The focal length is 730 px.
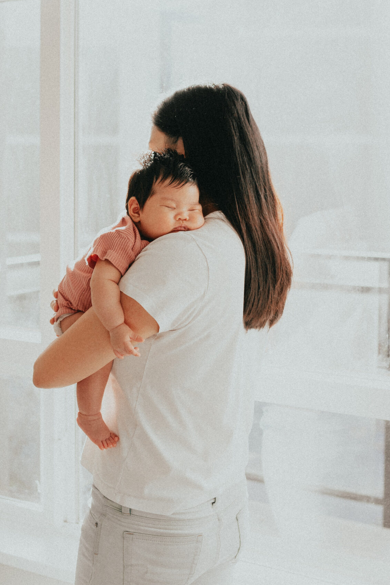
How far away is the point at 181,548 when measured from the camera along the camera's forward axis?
4.11ft

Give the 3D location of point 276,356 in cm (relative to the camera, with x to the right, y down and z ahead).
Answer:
(19, 15, 176)

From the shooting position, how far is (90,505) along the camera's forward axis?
134cm

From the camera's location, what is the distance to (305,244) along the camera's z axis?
1694mm

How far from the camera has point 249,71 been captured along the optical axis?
1704mm

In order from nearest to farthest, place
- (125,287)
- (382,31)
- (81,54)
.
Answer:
(125,287)
(382,31)
(81,54)

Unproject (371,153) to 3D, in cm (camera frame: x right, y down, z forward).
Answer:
(39, -31, 161)

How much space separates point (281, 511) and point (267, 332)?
0.61 meters

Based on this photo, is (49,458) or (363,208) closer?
(363,208)

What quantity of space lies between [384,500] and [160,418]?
2.34 feet

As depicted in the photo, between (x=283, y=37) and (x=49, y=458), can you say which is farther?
(x=49, y=458)

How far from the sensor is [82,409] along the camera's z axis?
50.1 inches

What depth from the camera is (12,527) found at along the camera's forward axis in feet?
6.93

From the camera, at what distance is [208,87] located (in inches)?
48.6

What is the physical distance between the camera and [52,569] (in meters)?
1.91

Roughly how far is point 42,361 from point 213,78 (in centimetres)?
88

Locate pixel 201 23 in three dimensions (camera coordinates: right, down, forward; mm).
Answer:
(17, -648, 1736)

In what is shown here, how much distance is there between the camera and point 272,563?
183 cm

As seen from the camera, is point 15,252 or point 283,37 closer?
point 283,37

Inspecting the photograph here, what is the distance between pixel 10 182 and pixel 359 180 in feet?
3.23

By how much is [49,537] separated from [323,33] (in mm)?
1494

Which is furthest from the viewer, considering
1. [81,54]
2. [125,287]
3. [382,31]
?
[81,54]

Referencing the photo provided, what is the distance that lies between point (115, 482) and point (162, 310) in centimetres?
34
